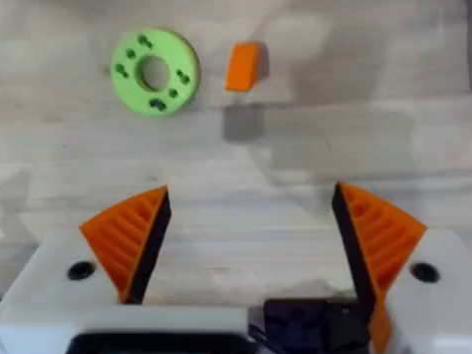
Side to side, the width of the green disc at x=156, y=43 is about 9 cm.
